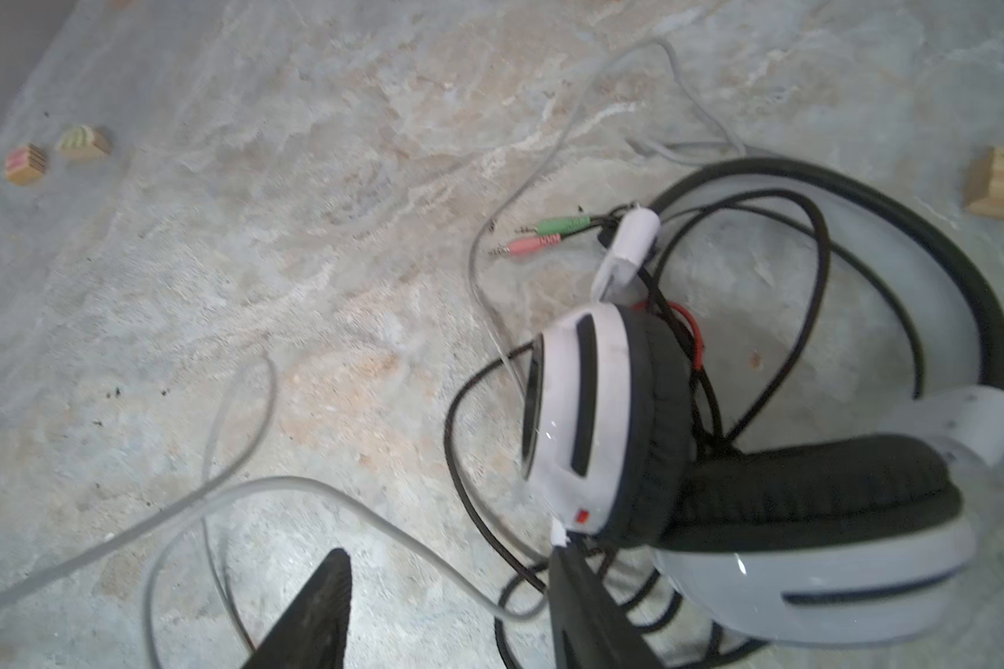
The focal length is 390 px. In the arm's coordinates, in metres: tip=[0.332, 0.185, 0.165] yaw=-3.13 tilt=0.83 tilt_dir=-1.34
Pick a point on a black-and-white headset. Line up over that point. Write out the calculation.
Black-and-white headset: pixel (606, 413)
Going straight down, the gripper lands at: (502, 524)
Error right in the picture ≈ 0.048 m
Error up in the picture ≈ 0.041 m
Picture right, in the arm's axes = (cos(yaw), sin(yaw)) = (cos(-3.13), sin(-3.13)) = (-1.000, -0.012)
Picture up, in the arm's axes = (-sin(yaw), cos(yaw)) = (0.012, -1.000)
Move = error right × picture right + error up × picture up = 0.048 × (-1.000, -0.012) + 0.041 × (0.012, -1.000) = (-0.048, -0.042) m
Target = tip + move = (0.332, 0.185) + (-0.048, -0.042) = (0.284, 0.143) m
Length of the move = √((-0.048)² + (-0.042)²) = 0.064 m
Lined up to begin with (within 0.02 m)? 0.064 ≥ 0.02, so no
